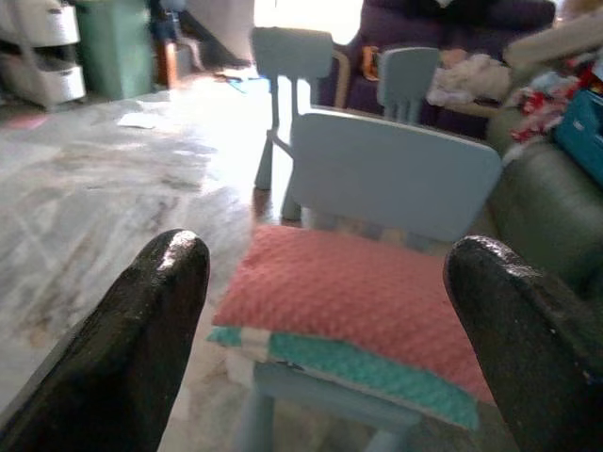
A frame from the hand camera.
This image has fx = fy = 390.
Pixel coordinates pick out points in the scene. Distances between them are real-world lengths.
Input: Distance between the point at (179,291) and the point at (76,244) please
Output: Around 55.9 inches, point to point.
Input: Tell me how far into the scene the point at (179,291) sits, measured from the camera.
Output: It's roughly 3.2 inches from the lens.
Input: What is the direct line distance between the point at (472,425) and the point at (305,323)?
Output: It comes to 11.9 inches.
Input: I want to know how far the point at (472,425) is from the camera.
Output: Somewhere near 23.0 inches.
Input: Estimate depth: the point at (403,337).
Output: Approximately 22.1 inches.
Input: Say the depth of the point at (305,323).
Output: 22.8 inches, roughly.
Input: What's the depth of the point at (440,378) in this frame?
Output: About 22.1 inches from the camera.
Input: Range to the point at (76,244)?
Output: I'd say 50.9 inches.
